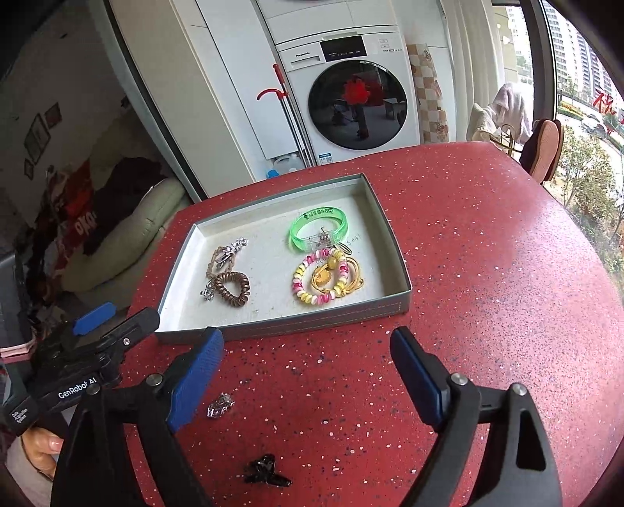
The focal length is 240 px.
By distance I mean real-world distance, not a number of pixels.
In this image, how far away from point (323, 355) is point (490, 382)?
0.516ft

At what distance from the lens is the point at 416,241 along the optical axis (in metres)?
0.261

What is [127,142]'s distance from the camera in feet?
3.357

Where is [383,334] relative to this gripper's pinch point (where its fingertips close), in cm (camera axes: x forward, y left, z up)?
(7.6, -7.0, -2.6)

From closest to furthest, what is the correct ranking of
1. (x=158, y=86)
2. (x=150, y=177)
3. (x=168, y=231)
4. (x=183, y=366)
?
(x=183, y=366), (x=168, y=231), (x=158, y=86), (x=150, y=177)

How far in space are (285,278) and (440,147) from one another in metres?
0.402

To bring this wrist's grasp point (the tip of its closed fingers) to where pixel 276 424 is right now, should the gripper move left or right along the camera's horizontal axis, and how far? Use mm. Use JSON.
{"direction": "left", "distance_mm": 26}

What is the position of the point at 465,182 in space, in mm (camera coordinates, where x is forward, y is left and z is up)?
(300, -252, 132)

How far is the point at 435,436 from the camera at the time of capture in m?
0.131

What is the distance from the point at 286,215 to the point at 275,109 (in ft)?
3.210

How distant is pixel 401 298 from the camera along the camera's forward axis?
0.190 metres

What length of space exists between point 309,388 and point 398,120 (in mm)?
1272

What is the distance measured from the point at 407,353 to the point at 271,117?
1.270 meters

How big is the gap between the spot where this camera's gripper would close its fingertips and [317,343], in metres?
0.098

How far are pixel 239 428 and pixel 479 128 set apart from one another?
3.062 ft

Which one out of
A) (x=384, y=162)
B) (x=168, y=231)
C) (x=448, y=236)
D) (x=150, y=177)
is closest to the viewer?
(x=448, y=236)

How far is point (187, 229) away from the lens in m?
0.456

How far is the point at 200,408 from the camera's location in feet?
0.662

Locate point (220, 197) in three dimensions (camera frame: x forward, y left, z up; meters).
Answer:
(0.495, 0.189, 0.152)

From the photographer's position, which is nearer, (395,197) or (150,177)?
(395,197)

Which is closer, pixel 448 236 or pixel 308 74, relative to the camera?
pixel 448 236

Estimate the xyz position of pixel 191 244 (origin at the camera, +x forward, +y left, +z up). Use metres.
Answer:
(0.361, 0.187, 0.035)

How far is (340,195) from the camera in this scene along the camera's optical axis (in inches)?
13.69

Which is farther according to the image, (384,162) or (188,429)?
(384,162)

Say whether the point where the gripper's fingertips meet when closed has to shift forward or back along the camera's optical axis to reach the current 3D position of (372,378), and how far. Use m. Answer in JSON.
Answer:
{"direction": "forward", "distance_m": 0.053}

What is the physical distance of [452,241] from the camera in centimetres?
24.4

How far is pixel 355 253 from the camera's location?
27.1 centimetres
